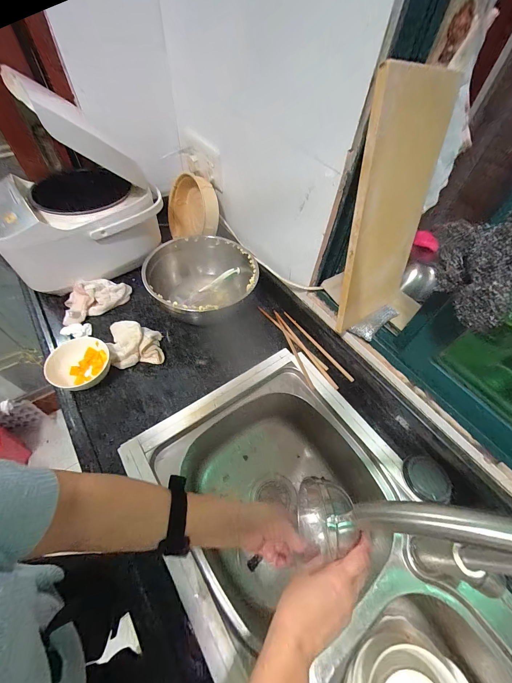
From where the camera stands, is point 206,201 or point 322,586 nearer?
point 322,586

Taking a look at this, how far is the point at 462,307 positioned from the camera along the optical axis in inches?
12.75

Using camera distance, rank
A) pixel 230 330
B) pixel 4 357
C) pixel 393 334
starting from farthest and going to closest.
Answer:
pixel 4 357
pixel 230 330
pixel 393 334

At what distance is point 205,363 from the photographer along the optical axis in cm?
60.7

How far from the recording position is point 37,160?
27.83 inches

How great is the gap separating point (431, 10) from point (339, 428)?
0.616 m

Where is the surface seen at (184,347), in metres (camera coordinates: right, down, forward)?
(-0.164, 0.014, 0.629)

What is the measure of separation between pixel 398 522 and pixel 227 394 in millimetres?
385

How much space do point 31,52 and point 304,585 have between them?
3.424 feet

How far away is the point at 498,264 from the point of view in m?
0.300

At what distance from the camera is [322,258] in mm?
561

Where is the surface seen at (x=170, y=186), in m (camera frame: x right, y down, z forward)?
(-0.258, -0.465, 0.821)

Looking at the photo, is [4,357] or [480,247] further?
[4,357]

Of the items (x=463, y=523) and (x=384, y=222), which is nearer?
(x=463, y=523)

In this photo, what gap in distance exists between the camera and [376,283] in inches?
22.13

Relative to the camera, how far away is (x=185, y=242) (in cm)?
68.4

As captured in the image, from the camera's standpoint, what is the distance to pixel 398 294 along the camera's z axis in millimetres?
633

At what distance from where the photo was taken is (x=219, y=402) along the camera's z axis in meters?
0.552

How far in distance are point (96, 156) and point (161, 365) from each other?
0.426 m

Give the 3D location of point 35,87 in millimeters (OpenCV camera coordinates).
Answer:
(-381, -437, 471)

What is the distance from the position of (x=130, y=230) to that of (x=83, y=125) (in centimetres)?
20.2

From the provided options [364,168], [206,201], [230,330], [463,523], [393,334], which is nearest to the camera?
[463,523]

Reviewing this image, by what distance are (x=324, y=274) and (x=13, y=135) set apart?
2.674ft
